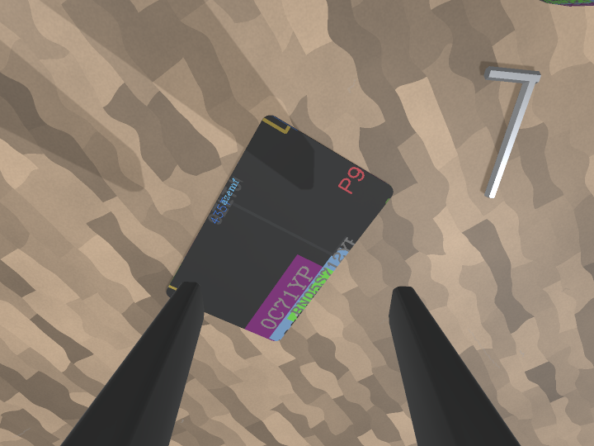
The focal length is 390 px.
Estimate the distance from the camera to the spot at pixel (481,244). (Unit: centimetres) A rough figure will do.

About 16 centimetres

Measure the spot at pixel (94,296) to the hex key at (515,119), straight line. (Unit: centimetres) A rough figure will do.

About 17 centimetres

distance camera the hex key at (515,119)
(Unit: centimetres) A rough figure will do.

About 13 centimetres

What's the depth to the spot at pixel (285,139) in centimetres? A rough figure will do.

About 13 centimetres

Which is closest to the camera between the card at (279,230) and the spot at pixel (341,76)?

The spot at pixel (341,76)

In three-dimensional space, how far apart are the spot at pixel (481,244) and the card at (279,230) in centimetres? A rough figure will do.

About 8 centimetres

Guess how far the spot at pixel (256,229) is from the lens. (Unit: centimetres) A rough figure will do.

About 15 centimetres

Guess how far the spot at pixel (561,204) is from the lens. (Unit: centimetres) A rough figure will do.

About 15 centimetres

